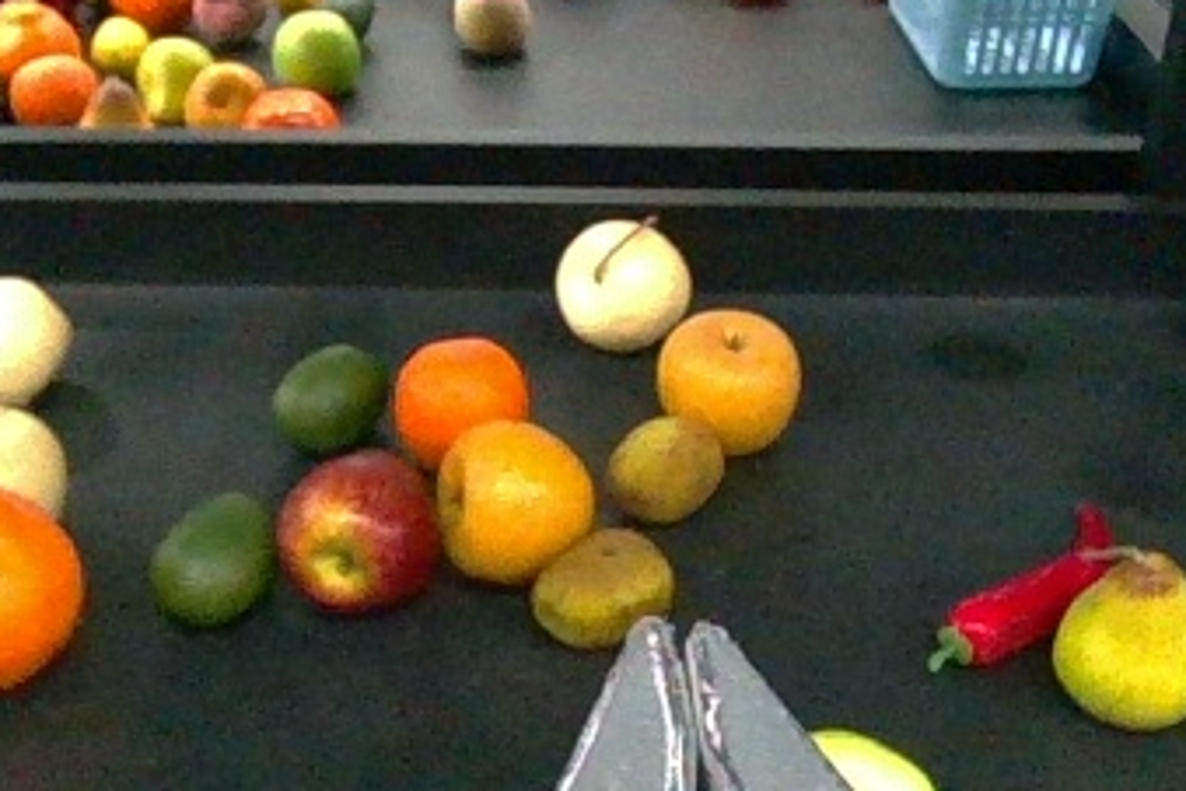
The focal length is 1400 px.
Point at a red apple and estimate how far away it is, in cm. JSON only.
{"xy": [355, 537], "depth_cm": 68.5}
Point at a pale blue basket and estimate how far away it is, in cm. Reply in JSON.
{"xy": [998, 5], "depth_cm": 128.9}
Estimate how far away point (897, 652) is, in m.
0.690
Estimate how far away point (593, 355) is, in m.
0.926
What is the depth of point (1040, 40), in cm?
131.5
